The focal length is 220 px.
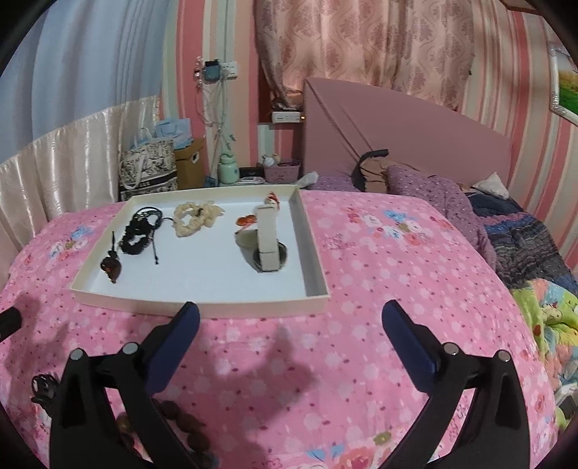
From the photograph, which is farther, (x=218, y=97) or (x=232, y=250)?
(x=218, y=97)

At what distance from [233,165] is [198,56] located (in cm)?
66.7

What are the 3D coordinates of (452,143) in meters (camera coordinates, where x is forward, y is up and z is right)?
(1.116, 0.636, 1.106)

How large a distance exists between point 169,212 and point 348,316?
34.7cm

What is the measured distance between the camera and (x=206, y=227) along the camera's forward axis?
338 millimetres

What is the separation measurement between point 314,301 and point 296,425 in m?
0.122

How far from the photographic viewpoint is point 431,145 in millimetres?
1115

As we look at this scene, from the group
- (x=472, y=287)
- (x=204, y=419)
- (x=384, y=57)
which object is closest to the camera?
(x=204, y=419)

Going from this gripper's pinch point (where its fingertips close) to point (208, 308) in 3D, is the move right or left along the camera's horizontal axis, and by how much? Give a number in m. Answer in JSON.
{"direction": "left", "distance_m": 0.082}

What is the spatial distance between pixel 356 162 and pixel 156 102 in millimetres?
1165

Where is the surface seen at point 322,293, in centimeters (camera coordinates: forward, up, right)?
(22.9, -6.0, 3.5)

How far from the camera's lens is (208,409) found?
14.2 centimetres

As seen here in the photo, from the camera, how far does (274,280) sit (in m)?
0.265

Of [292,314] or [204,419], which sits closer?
[204,419]

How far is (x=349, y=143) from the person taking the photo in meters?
1.067

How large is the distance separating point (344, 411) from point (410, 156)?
1.357 meters

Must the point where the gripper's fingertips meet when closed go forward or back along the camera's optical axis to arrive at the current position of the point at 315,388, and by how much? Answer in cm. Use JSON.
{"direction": "forward", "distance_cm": 3.7}

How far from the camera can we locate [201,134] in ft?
3.507

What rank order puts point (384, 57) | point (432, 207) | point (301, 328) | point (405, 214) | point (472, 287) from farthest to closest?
point (384, 57) > point (432, 207) > point (405, 214) > point (472, 287) > point (301, 328)

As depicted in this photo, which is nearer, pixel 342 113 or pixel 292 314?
pixel 292 314

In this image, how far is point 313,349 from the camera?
0.649 feet

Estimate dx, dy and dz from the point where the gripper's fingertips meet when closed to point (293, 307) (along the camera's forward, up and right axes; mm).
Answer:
(86, -34, 3)

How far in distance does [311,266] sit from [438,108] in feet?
4.812

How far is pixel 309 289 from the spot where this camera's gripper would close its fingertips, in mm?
129

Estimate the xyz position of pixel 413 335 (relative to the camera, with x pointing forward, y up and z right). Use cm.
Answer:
(7.2, -3.9, 4.9)

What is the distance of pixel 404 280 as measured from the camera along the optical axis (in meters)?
0.257

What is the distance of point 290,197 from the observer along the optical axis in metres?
0.403
